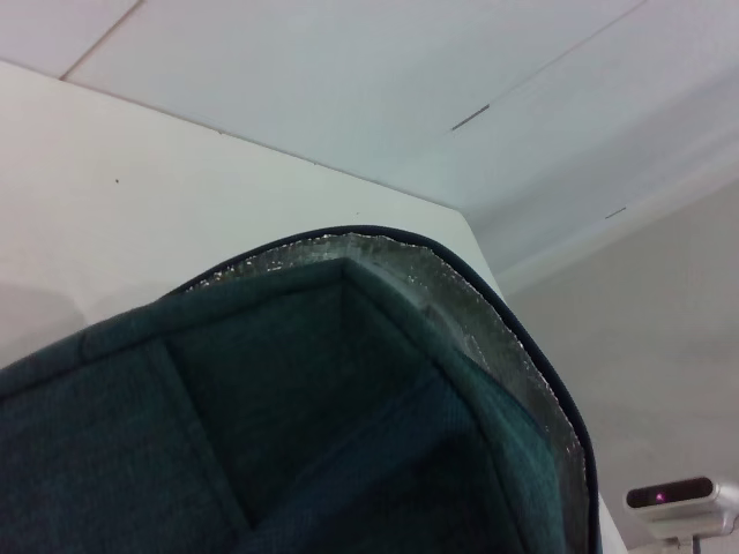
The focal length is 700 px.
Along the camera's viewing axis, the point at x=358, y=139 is 65.1 cm out.
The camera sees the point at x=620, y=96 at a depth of 77.8 cm.
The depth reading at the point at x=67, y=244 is 38.3 cm.
